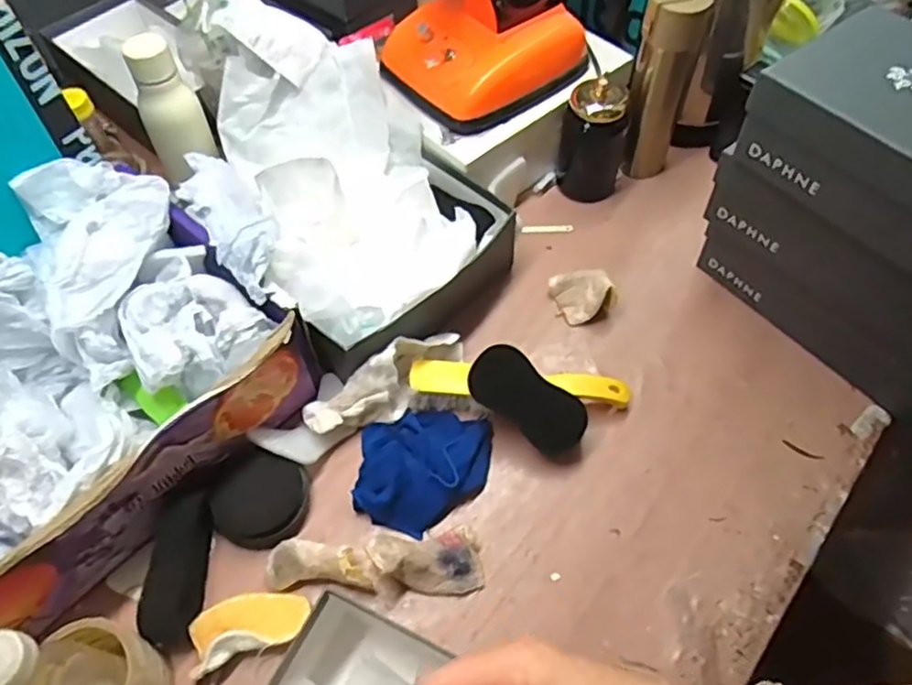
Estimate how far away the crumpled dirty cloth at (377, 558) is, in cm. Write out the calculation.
Edges: (267, 561), (480, 561)
True size ~ 19.3 cm
Size in the image = 480 - 267 = 213 px
Focal length ~ 690 px
Distance = focal length * true size / size in the image = 690 * 19.3 / 213 = 62.5 cm
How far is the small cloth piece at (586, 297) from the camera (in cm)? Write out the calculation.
Edges: (548, 293), (616, 293)
True size ~ 7.8 cm
Size in the image = 616 - 548 = 68 px
Distance = focal length * true size / size in the image = 690 * 7.8 / 68 = 79.1 cm
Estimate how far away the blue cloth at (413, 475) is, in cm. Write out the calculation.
Edges: (358, 475), (488, 475)
True size ~ 12.8 cm
Size in the image = 488 - 358 = 130 px
Distance = focal length * true size / size in the image = 690 * 12.8 / 130 = 67.9 cm
